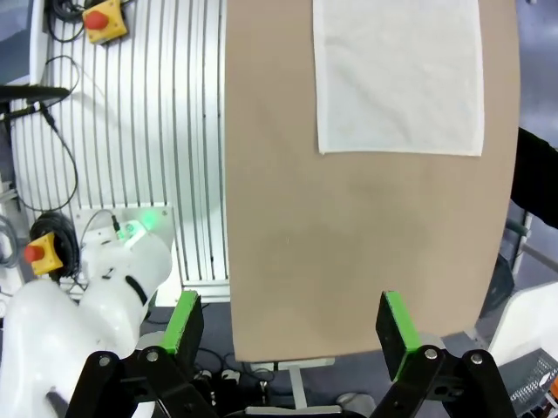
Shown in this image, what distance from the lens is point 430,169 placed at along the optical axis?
20.77 inches

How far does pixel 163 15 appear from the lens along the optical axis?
1.700 ft

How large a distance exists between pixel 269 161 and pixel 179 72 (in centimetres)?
27.7

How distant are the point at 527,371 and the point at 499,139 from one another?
78.4cm

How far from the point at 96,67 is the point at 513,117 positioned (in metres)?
0.88

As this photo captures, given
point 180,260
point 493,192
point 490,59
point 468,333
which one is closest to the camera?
point 490,59

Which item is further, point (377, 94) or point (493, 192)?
point (493, 192)

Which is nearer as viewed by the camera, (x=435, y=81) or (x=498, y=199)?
(x=435, y=81)

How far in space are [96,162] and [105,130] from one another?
7.3 cm

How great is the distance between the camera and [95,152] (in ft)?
1.93

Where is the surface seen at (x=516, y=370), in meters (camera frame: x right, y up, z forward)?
(0.771, -0.510, 0.730)

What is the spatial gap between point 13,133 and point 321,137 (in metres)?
0.71

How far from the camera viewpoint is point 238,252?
0.54 m

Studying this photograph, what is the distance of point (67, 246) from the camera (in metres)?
0.62

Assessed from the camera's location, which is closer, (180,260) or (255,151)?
(255,151)

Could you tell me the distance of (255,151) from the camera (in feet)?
1.60

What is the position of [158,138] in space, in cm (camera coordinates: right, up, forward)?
(-24.8, 15.5, 59.5)

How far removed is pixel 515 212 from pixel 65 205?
225.9cm

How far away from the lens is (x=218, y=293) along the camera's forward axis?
27.89 inches

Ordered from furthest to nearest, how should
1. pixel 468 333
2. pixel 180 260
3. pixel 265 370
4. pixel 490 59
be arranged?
pixel 265 370 → pixel 468 333 → pixel 180 260 → pixel 490 59

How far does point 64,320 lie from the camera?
290mm

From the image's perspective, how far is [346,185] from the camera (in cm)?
52.0

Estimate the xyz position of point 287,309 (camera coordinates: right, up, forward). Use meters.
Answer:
(0.012, -0.180, 0.580)
